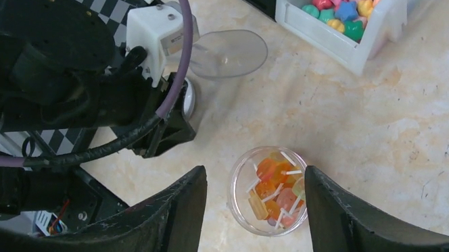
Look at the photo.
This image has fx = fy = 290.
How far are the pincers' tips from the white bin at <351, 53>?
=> 18.2 centimeters
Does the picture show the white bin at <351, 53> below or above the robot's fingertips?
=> above
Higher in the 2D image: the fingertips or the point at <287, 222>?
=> the fingertips
